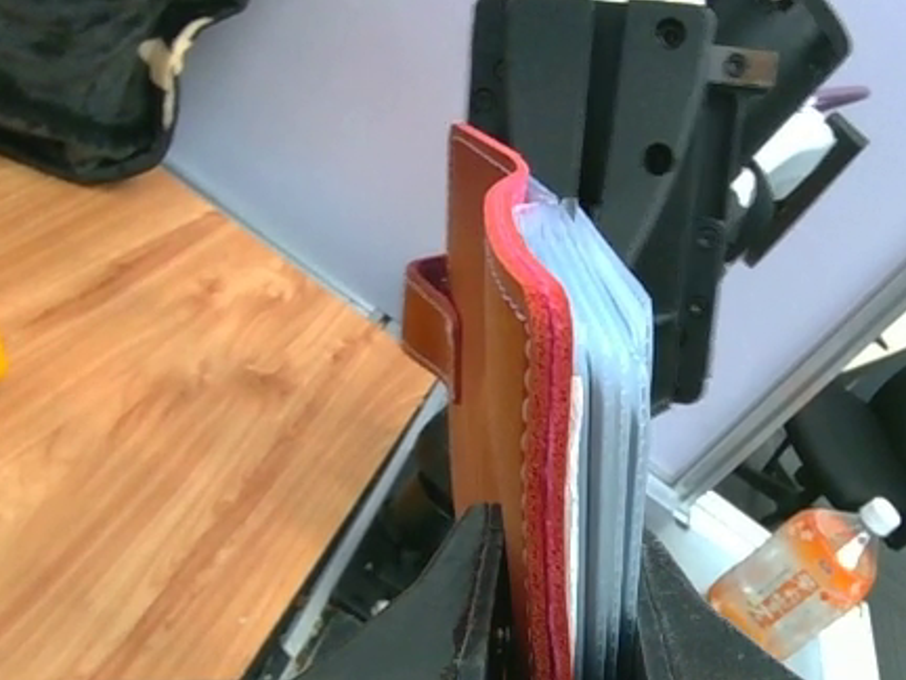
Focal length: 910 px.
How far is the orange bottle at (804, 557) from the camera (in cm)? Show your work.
True size ~ 9.1 cm
Edges: (781, 529), (848, 610)
Size in the image = sqrt((848 - 781)**2 + (610 - 529)**2) = 105 px
Distance = focal length * true size / size in the image = 910 * 9.1 / 105 = 78.9 cm
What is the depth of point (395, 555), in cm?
68.4
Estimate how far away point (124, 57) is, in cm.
71.3
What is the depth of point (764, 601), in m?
0.834
